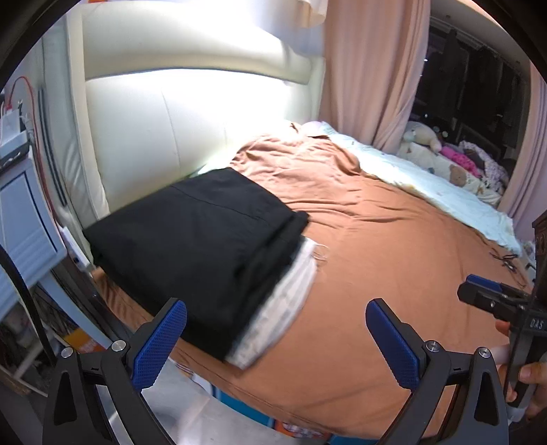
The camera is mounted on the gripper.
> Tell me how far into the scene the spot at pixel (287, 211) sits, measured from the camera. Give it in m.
The spot at pixel (287, 211) sits about 0.412m away.
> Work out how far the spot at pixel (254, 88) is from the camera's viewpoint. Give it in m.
The spot at pixel (254, 88) sits about 0.805m away.
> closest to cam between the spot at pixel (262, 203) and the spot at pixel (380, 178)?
Looks like the spot at pixel (262, 203).
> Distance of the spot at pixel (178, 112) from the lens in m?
Somewhere near 0.516m.
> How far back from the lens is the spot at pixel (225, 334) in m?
Depth: 0.234m.
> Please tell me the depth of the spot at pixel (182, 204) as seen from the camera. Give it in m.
It's 0.356m away.
